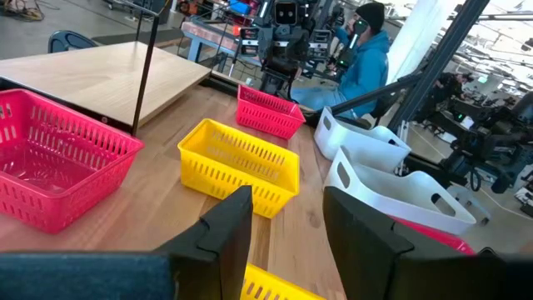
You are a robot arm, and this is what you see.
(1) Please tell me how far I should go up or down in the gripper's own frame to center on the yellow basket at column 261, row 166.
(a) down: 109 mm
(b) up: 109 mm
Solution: (a)
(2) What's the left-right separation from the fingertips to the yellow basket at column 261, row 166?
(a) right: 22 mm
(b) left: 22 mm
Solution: (b)
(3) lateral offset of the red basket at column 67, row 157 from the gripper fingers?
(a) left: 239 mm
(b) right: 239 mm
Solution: (a)
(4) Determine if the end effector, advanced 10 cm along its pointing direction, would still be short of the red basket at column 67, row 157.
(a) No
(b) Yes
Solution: (b)
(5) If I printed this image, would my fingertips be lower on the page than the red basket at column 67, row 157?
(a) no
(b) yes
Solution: (b)
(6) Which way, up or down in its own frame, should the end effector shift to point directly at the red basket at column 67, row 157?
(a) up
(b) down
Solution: (b)
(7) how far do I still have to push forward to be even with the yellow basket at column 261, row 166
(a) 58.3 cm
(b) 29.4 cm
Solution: (b)
